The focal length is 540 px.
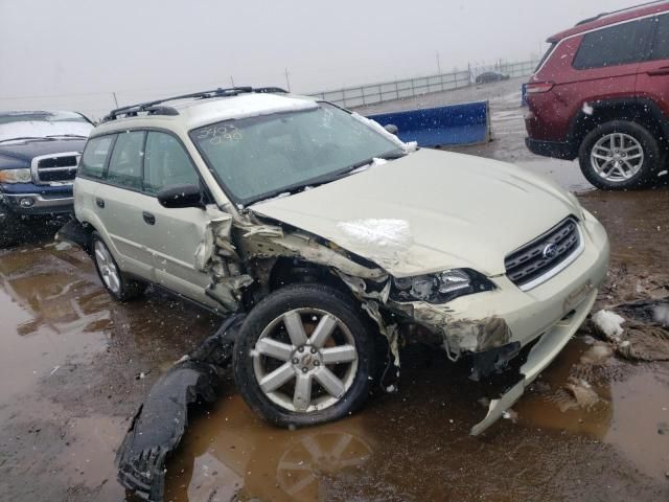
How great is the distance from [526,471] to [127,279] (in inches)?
152

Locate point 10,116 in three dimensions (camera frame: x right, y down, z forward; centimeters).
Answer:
(-569, -236, 948)

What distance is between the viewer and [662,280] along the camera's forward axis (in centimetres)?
386

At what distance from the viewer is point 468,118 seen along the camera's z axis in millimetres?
10852

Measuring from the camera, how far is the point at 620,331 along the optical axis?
3.26 m

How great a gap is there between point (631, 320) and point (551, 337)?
101 centimetres

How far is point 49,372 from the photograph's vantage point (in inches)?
163

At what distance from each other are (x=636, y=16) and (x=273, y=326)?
5268 millimetres

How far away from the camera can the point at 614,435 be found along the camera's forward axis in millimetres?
2555

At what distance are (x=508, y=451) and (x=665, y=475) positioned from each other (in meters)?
0.64

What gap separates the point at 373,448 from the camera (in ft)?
8.96

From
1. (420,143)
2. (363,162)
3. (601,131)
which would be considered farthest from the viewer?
(420,143)

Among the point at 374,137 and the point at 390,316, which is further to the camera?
the point at 374,137

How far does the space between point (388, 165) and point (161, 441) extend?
2.18 meters

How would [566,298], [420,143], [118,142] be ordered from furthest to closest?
1. [420,143]
2. [118,142]
3. [566,298]

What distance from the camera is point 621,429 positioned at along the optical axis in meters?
2.58

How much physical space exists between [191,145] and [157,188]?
0.54 metres

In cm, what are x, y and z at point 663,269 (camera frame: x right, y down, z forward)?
(247, 14, 405)

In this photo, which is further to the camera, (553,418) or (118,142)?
(118,142)

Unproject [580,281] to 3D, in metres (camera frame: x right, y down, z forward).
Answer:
(1.26, 0.16, 2.76)

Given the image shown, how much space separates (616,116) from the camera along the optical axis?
5859 mm

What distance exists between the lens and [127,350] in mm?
4312

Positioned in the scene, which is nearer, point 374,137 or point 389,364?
point 389,364
